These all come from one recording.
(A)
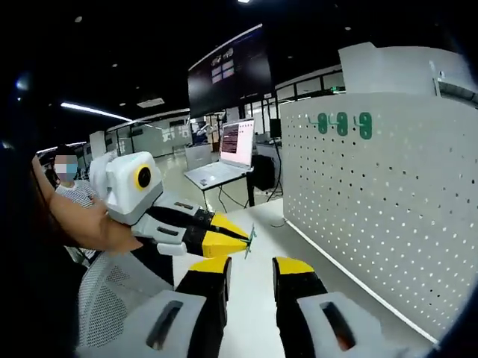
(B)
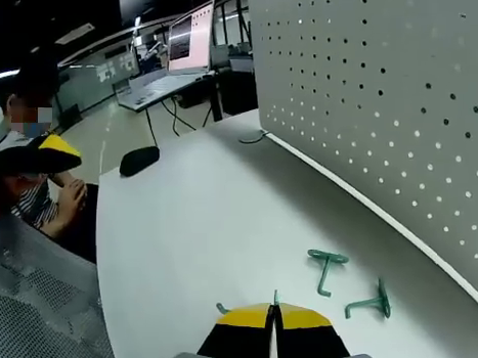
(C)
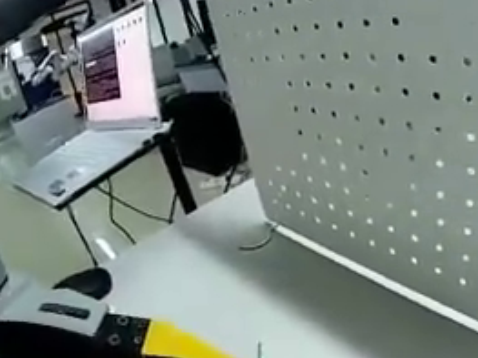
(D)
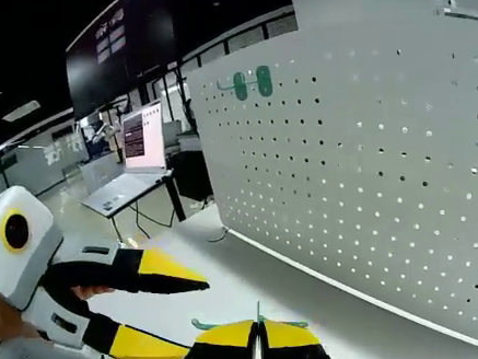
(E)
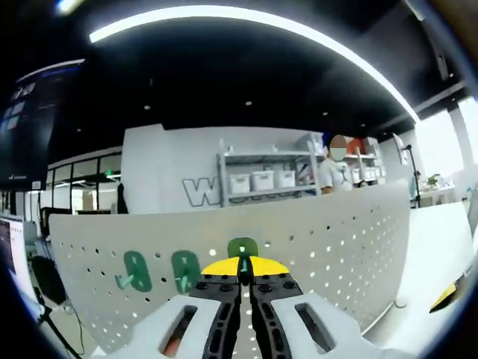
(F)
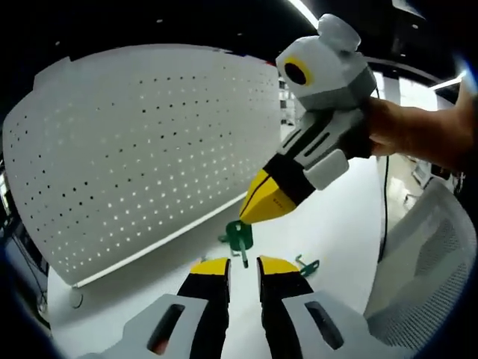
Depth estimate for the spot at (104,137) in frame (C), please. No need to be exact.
Maybe 32 inches.

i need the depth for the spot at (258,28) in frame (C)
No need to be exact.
About 14 inches from the camera.

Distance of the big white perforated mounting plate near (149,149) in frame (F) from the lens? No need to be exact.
About 9 inches from the camera.

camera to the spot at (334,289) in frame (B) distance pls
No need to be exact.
Looks like 7 inches.

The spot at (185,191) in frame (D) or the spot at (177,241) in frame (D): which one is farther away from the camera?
The spot at (185,191) in frame (D) is further.

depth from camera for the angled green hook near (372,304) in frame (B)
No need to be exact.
That's 6 inches.

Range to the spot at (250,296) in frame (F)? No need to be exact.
It's 7 inches away.

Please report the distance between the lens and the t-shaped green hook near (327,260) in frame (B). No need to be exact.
Roughly 8 inches from the viewpoint.

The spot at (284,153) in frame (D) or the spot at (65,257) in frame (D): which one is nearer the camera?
That's the spot at (65,257) in frame (D).

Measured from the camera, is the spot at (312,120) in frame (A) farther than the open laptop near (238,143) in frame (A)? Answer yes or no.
No.

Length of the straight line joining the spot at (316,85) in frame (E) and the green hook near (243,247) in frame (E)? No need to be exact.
~104 inches

